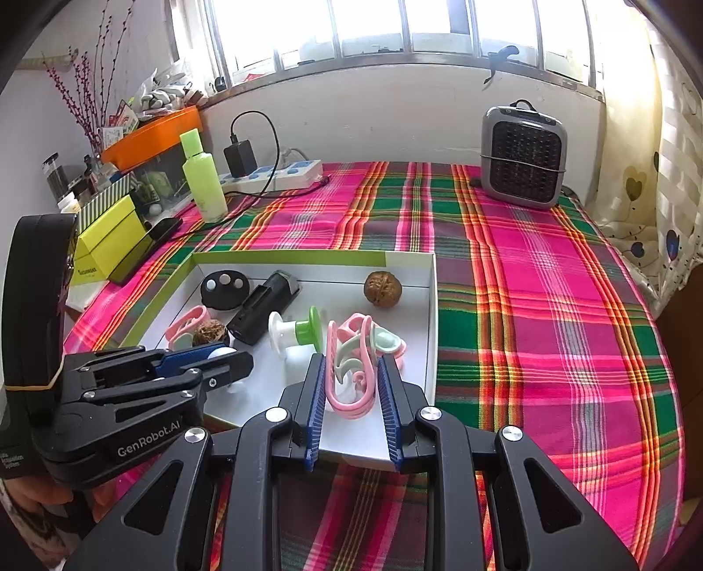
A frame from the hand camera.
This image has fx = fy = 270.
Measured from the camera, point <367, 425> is 14.4 cm away.
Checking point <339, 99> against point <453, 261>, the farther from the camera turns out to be point <339, 99>.
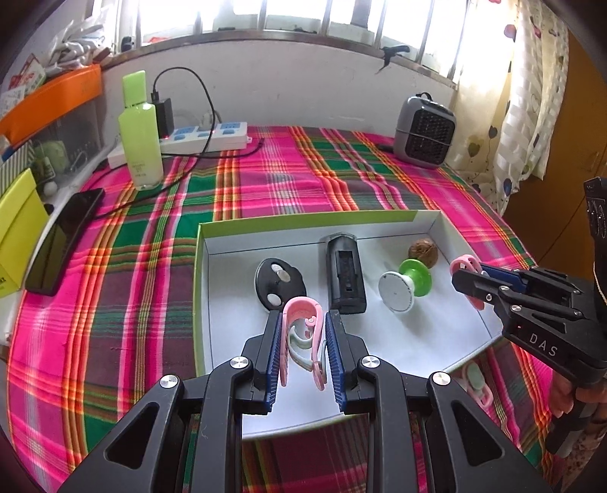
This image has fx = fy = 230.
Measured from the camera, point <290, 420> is 11.4 cm away.
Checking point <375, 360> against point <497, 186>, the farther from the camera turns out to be point <497, 186>.
